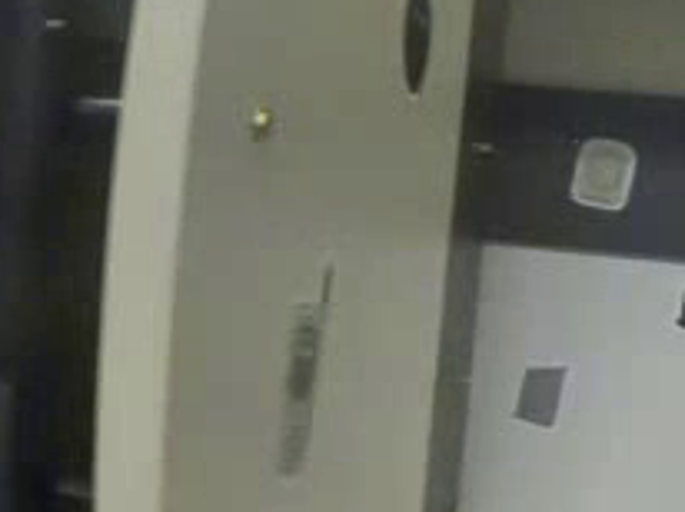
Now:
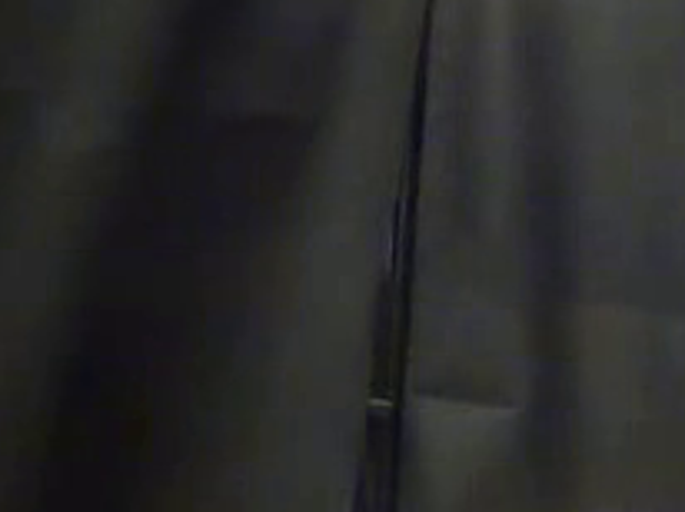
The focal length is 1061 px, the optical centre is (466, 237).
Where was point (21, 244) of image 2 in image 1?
out of view
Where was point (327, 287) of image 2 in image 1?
out of view
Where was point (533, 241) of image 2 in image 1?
[58, 220]
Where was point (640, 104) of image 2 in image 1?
hidden
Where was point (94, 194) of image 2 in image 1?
out of view
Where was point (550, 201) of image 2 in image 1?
[75, 181]
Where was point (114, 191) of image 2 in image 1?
out of view
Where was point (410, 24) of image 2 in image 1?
out of view
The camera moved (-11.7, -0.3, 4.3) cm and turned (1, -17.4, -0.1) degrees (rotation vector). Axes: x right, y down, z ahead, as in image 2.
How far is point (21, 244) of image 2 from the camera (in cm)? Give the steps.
Same point in image 1: out of view, so can't triangulate
Depth by eye ≈ 50.2 cm
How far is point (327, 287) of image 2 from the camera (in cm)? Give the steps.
Same point in image 1: out of view, so can't triangulate
Depth by eye ≈ 72.0 cm
